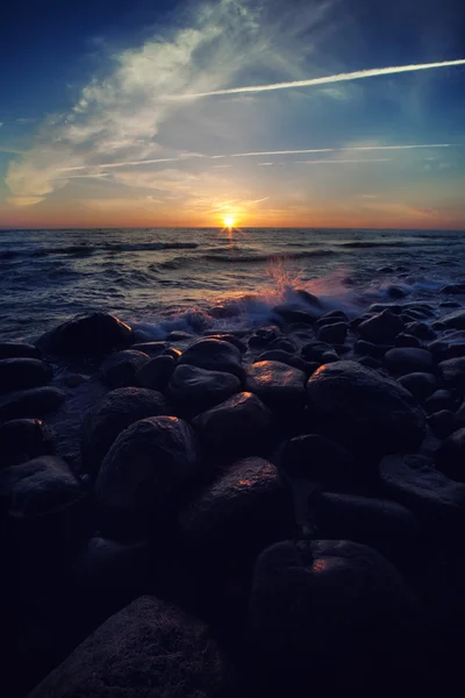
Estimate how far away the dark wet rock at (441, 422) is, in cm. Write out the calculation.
Edges: (433, 412), (446, 438)
True span ≈ 24.3 cm
Apparent span = √((446 − 433)² + (438 − 412)²) = 29 px
Focal length ≈ 360 px
Distance = focal length × true span ÷ apparent span = 360 × 24.3 ÷ 29 = 301.7 cm
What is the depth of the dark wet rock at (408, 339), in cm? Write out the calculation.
Edges: (394, 341), (421, 342)
True span ≈ 38.3 cm
Apparent span = √((421 − 394)² + (342 − 341)²) = 27 px
Distance = focal length × true span ÷ apparent span = 360 × 38.3 ÷ 27 = 510.7 cm
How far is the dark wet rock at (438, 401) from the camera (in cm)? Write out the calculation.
Edges: (423, 404), (453, 404)
True span ≈ 28.1 cm
Apparent span = 453 − 423 = 30 px
Distance = focal length × true span ÷ apparent span = 360 × 28.1 ÷ 30 = 337.2 cm
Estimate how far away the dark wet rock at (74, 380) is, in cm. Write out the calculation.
Edges: (62, 380), (88, 380)
True span ≈ 30.4 cm
Apparent span = 88 − 62 = 26 px
Distance = focal length × true span ÷ apparent span = 360 × 30.4 ÷ 26 = 420.9 cm
